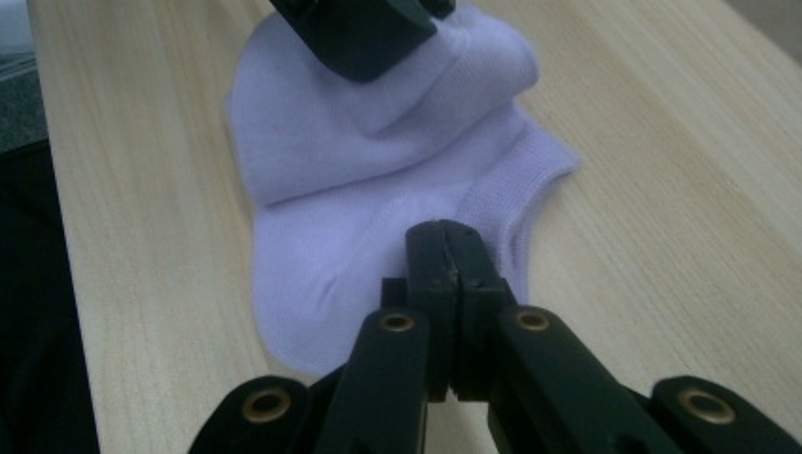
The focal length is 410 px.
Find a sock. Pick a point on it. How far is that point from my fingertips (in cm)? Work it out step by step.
Where the fingertips would meet: pixel (432, 250), depth: about 11.2 cm
Sock: pixel (379, 150), depth: about 10.6 cm
Forward = object depth - fingertip depth = 10.6 - 11.2 = -0.6 cm
Right of the fingertips: about -1.4 cm
Down from the fingertips: about -2.6 cm
Total distance = sqrt(forward^2 + right^2 + down^2) = sqrt((-0.6)^2 + (-1.4)^2 + (-2.6)^2) = 3.0 cm
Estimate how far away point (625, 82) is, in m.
0.142
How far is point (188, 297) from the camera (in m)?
0.114
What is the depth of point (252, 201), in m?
0.124
